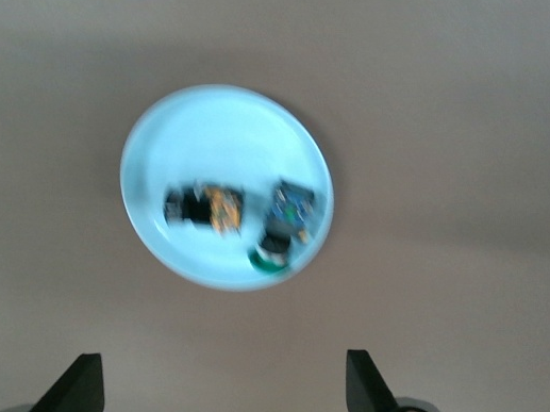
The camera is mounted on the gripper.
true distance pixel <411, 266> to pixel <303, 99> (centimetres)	18.0
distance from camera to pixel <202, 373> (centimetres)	46.4
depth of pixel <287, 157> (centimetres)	35.0
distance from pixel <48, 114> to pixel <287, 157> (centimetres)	22.0
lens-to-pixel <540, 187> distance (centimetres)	34.0
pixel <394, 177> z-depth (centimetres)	35.0
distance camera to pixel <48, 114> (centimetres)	36.0
